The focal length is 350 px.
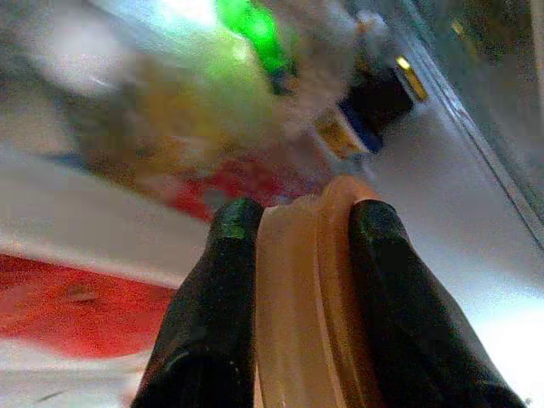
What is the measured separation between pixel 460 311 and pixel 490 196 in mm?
373

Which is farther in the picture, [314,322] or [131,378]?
[131,378]

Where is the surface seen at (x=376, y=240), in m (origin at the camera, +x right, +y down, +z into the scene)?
(0.022, 0.008, 0.075)

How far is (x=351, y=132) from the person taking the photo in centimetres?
38.8

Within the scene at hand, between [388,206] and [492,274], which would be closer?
[388,206]

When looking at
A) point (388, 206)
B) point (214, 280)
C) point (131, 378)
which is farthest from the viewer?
point (131, 378)

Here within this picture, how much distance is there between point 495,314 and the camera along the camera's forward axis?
13.63 inches

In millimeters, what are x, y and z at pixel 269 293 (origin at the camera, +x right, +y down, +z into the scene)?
(-2, 21, 80)

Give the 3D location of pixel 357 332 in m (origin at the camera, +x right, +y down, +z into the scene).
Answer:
(0.016, 0.026, 0.068)

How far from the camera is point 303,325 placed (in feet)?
0.24

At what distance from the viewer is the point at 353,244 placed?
0.08 m

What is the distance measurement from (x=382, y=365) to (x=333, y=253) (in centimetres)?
2.6

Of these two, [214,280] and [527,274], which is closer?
[214,280]

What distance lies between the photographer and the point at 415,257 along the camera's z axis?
0.07 metres

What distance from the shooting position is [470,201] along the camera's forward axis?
384 mm

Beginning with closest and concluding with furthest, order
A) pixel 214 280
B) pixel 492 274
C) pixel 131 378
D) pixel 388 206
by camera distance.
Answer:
pixel 214 280, pixel 388 206, pixel 131 378, pixel 492 274

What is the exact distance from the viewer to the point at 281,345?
7.5 cm

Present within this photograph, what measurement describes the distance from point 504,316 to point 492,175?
15.0cm

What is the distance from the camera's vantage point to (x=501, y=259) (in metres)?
0.35

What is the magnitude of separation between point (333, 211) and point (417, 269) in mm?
28

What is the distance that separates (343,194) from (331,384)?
0.05 metres

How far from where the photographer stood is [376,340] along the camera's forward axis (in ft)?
0.21
